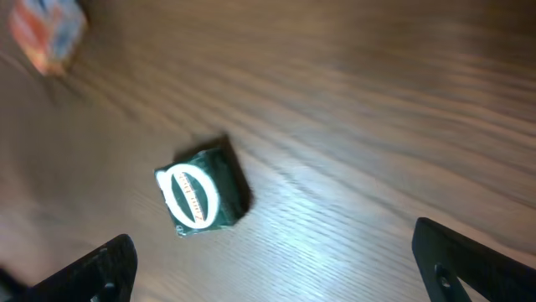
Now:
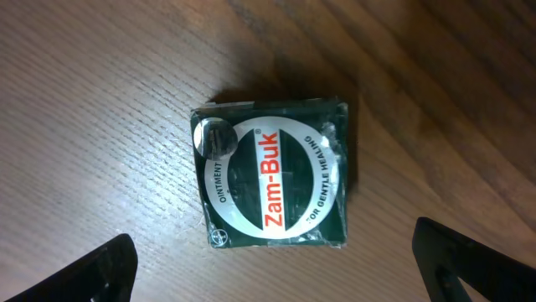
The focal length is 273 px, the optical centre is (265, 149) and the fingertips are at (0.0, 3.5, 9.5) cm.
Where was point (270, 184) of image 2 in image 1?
[190, 198]
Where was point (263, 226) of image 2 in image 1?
[195, 221]
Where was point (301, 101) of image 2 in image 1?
[196, 154]
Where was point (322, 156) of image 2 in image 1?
[204, 179]
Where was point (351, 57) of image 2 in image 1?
[220, 123]
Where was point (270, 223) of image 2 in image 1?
[197, 219]
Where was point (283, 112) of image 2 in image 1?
[182, 162]
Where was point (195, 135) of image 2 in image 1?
[156, 180]
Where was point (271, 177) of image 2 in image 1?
[189, 194]
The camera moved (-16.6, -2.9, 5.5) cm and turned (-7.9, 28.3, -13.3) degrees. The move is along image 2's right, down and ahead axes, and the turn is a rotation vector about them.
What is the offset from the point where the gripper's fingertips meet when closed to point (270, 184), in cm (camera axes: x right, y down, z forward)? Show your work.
Match in image 1: (190, 198)
Lens distortion: small
Without the rotation = (190, 198) rotated by (7.9, -28.3, 13.3) degrees = (-1, 125)
Parallax in x = -1 - 270 = -271 px
Pixels from centre = -1 - 265 = -266 px
Depth = (focal length * move right - pixels from centre * move ahead) / parallax = (273 * (-16.6) - (-266) * 5.5) / (-271) = (-4531.8 - (-1463)) / (-271) = -3068.8 / (-271) = 11.3 cm
Right of the camera = (x - centre x) * depth / focal length = (270 - 265) * 11.3 / 273 = 0.2 cm
Down from the camera = (y - centre y) * depth / focal length = (184 - 149) * 11.3 / 273 = 1.4 cm
Offset = (right, down, depth) - fingertips = (0.2, 1.4, 11.3) - (0.0, 3.5, 9.5) = (0.2, -2.1, 1.8) cm
Between the fingers? no
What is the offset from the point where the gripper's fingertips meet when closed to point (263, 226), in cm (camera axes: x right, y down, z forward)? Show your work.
Match in image 1: (195, 221)
Lens distortion: small
Without the rotation = (195, 221) rotated by (7.9, -28.3, 13.3) degrees = (2, 156)
Parallax in x = 2 - 263 = -261 px
Pixels from centre = 2 - 265 = -263 px
Depth = (focal length * move right - pixels from centre * move ahead) / parallax = (273 * (-16.6) - (-263) * 5.5) / (-261) = (-4531.8 - (-1446.5)) / (-261) = -3085.3 / (-261) = 11.8 cm
Right of the camera = (x - centre x) * depth / focal length = (263 - 265) * 11.8 / 273 = -0.1 cm
Down from the camera = (y - centre y) * depth / focal length = (226 - 149) * 11.8 / 273 = 3.3 cm
Offset = (right, down, depth) - fingertips = (-0.1, 3.3, 11.8) - (0.0, 3.5, 9.5) = (-0.1, -0.2, 2.3) cm
Between the fingers? no
